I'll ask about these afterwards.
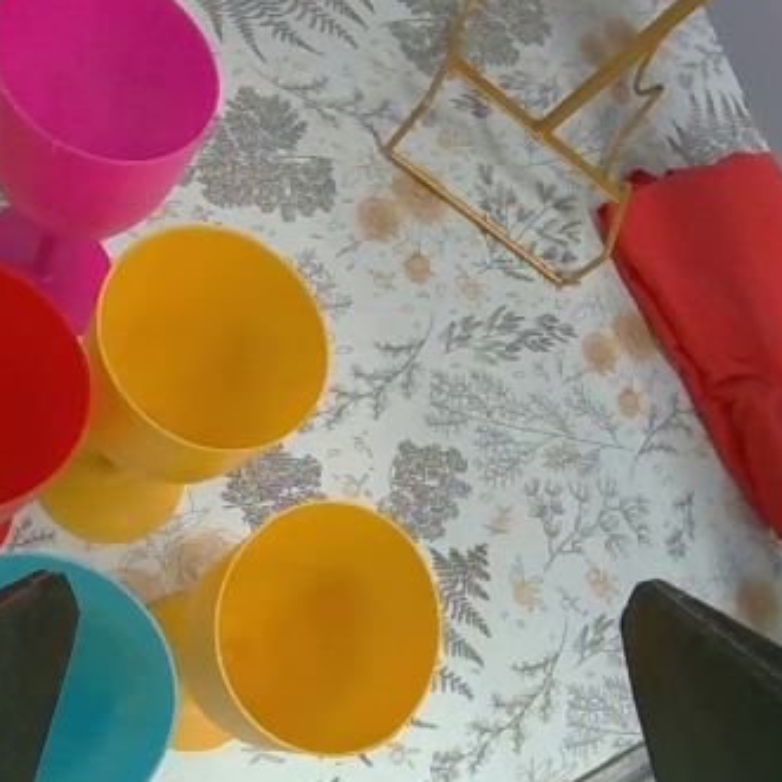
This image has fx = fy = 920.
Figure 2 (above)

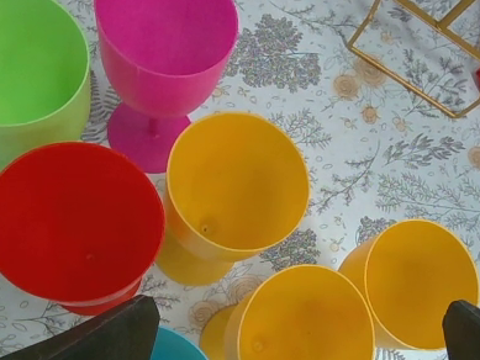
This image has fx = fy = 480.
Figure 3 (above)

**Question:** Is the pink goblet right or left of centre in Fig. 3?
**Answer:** left

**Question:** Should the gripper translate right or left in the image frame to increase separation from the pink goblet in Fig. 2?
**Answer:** right

